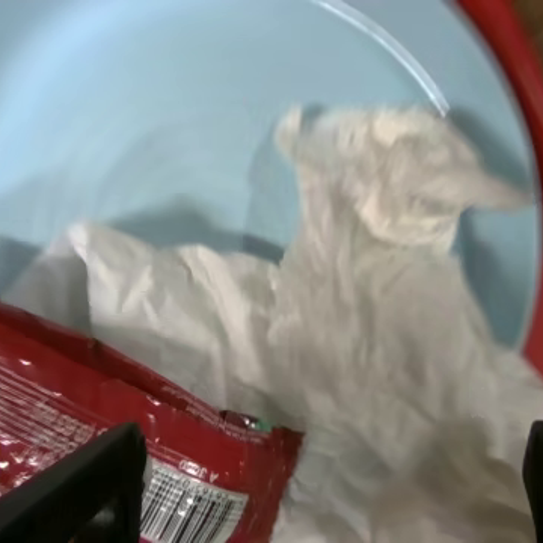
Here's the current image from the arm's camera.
Distance from the claw tips to the pale blue plate near (159,122) is estimated at 11.0 cm.
The camera is separated from the crumpled napkin near (370,332) by 12.0 cm.
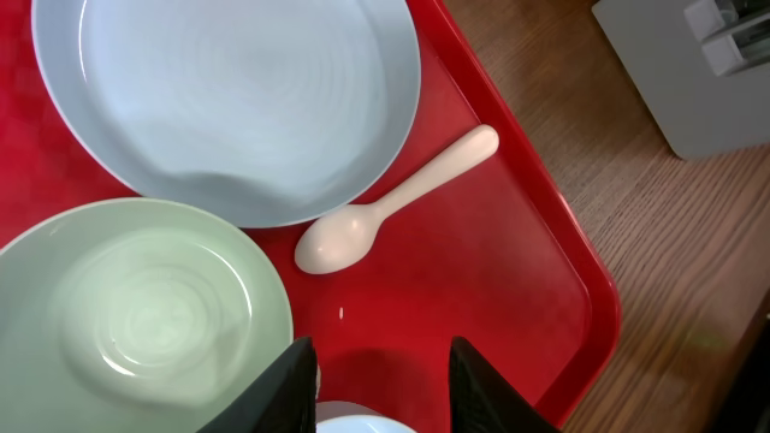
Distance from the claw tips to the mint-green bowl near (134,314) is estimated at 15.9 cm.
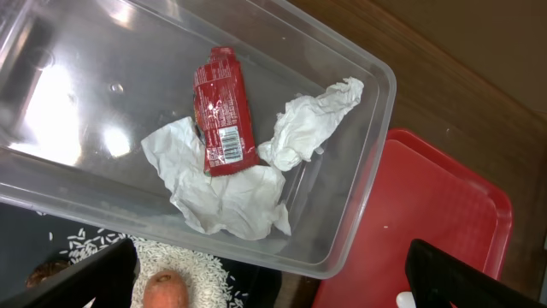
Distance from the claw tips to the red wrapper is estimated at 17.6 cm.
